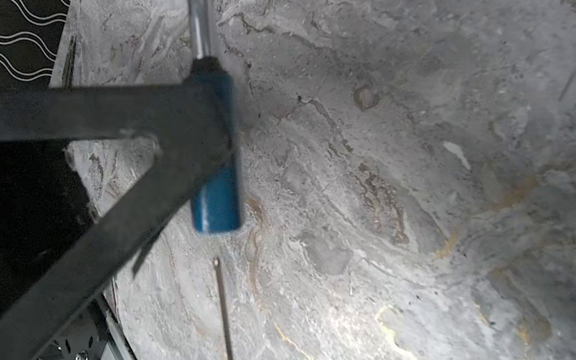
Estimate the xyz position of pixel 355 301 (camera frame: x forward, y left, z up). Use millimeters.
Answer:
(185, -31, -56)

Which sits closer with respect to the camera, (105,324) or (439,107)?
(439,107)

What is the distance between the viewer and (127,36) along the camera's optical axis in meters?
0.354

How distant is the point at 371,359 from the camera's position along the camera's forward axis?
0.178m

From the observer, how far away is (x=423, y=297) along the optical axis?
16.8 centimetres

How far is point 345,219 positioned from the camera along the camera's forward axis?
193 millimetres

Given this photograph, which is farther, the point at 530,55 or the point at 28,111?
the point at 530,55

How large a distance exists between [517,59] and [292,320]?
15.4 centimetres

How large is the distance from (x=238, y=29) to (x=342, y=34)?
0.085 meters

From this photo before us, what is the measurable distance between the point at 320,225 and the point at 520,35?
11.4cm

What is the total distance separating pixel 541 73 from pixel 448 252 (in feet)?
0.238

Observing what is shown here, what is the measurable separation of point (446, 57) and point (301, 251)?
0.112 metres

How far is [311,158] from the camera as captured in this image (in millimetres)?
209

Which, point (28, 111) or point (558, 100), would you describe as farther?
point (558, 100)

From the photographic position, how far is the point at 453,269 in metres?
0.162

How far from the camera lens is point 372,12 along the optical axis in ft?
0.645

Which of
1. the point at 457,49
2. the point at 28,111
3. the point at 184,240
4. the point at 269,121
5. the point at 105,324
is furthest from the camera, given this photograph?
the point at 105,324

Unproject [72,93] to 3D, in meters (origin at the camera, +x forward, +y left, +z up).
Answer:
(0.068, 0.043, 0.016)

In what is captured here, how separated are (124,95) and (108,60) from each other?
0.360 m

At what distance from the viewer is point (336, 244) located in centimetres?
19.5

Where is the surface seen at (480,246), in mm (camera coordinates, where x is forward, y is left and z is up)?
(158, -75, -25)

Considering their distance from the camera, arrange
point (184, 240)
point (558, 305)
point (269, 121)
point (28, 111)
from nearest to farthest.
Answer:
point (28, 111)
point (558, 305)
point (269, 121)
point (184, 240)

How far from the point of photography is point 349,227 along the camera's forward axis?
192mm
